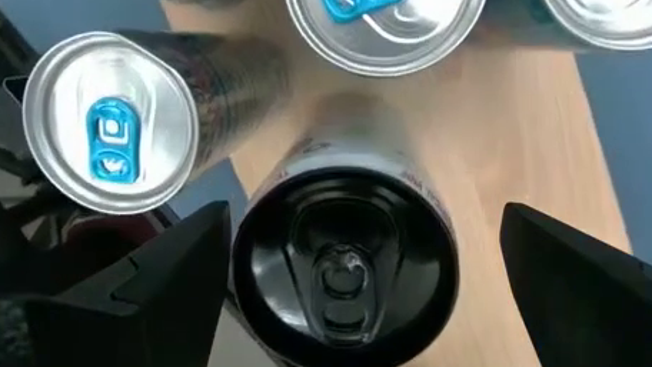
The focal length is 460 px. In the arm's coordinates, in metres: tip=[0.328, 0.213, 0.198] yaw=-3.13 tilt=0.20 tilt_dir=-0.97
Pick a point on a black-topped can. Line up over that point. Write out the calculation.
Black-topped can: at (346, 263)
Where the gripper would land: (376, 201)
Offset right in the image ≈ -0.007 m
Offset up in the image ≈ -0.016 m
Image right, in the arm's axes = (cos(yaw), sin(yaw)) = (cos(-3.13), sin(-3.13)) = (-1.000, -0.012)
Image up, in the arm's axes = (-sin(yaw), cos(yaw)) = (0.012, -1.000)
Move = offset right × image right + offset up × image up = -0.007 × (-1.000, -0.012) + (-0.016) × (0.012, -1.000) = (0.007, 0.016) m
Target = tip + move = (0.328, 0.213) + (0.007, 0.016) = (0.335, 0.229) m
Length of the move = √(0.007² + 0.016²) = 0.017 m
Already lined up (within 0.02 m)? 0.017 < 0.02, so yes
